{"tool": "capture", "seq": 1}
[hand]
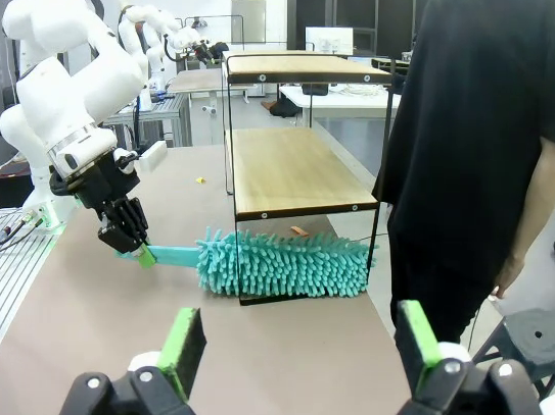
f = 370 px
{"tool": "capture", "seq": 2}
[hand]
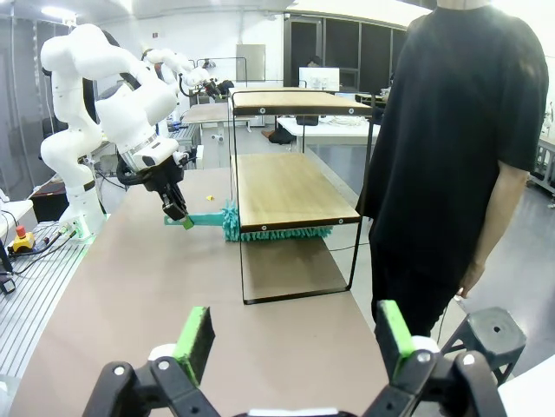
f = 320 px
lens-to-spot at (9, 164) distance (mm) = 3131
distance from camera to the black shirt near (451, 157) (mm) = 503
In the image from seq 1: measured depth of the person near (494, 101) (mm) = 479
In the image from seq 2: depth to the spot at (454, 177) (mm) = 509
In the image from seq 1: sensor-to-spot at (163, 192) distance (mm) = 946
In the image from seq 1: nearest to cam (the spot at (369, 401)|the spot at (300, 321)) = spot at (369, 401)
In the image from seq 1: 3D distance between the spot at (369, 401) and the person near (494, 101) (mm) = 450
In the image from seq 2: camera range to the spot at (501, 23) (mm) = 360
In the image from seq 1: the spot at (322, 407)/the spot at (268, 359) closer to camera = spot at (322, 407)
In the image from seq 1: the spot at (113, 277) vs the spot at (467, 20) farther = spot at (113, 277)
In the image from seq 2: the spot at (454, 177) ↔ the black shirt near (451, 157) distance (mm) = 37
